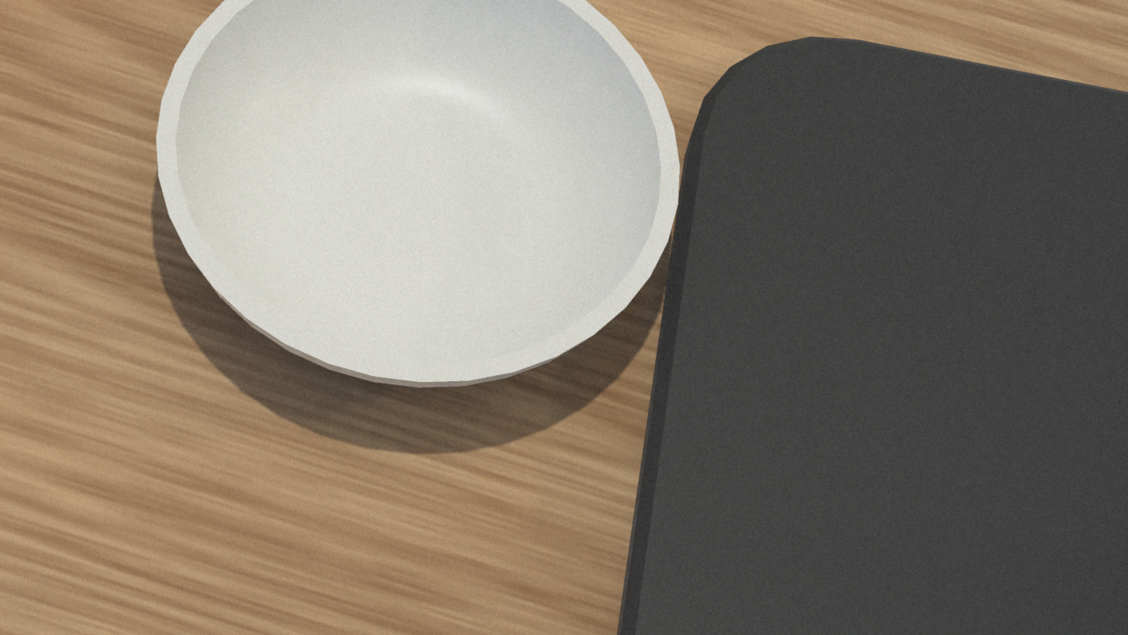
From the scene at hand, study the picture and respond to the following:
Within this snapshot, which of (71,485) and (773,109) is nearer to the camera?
(71,485)

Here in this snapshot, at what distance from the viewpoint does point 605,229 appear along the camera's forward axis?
1.771ft

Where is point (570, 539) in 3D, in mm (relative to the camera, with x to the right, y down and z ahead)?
(1, 34, 522)

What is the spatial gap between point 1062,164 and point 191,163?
14.3 centimetres

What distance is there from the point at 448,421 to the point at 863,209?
3.03 inches

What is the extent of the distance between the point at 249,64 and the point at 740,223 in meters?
0.08

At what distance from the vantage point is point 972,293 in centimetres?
54.3

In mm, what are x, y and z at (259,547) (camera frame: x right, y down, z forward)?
(-46, 35, 514)

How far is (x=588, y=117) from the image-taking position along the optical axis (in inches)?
21.61

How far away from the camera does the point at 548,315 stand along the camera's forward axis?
0.53 meters

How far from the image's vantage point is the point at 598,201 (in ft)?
1.78

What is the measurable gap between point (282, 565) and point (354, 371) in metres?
0.03

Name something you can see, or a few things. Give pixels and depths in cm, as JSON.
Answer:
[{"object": "bowl", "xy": [418, 179], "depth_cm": 54.6}]

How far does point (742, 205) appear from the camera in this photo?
1.788 ft

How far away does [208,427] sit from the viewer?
0.52m

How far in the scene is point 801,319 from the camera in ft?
1.76

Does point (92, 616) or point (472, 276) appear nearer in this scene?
point (92, 616)
